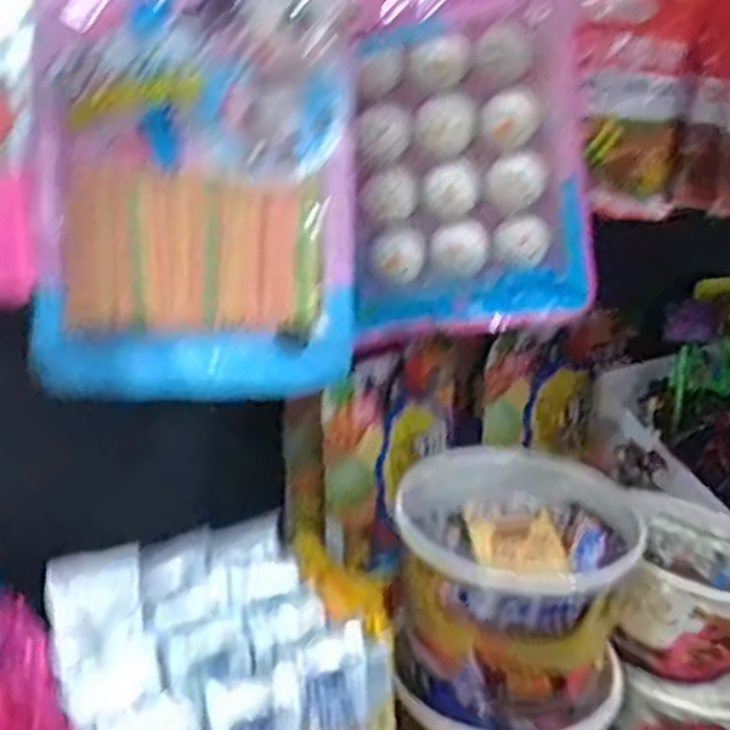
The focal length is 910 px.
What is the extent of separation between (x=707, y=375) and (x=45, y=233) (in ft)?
1.843

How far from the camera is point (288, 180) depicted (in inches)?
20.22

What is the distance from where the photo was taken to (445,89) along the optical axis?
1.895 feet

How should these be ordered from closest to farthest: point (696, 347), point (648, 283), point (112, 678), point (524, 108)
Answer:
point (112, 678) < point (524, 108) < point (696, 347) < point (648, 283)

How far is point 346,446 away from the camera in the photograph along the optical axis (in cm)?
65.6

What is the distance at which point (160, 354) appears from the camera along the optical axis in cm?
53.0

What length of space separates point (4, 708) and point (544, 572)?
271 mm

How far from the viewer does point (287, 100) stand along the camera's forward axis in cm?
50.6

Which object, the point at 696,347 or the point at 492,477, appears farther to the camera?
the point at 696,347

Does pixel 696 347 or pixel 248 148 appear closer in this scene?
pixel 248 148

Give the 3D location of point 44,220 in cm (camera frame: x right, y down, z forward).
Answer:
(-17.6, -8.0, 51.1)

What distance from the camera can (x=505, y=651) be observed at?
20.36 inches

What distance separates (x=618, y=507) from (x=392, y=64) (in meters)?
0.321

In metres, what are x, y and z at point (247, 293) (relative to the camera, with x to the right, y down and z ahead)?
(-0.067, -0.041, 0.524)

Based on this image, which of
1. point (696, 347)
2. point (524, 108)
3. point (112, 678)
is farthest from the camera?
point (696, 347)

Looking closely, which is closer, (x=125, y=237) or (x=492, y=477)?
(x=125, y=237)

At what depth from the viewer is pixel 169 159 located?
0.509 meters

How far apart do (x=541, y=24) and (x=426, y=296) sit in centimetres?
19.3

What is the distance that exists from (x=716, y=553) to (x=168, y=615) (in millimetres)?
399

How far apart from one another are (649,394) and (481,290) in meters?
0.269

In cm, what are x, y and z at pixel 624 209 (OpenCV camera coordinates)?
(17.9, -10.7, 61.6)

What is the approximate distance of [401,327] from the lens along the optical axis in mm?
649

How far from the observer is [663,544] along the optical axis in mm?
640
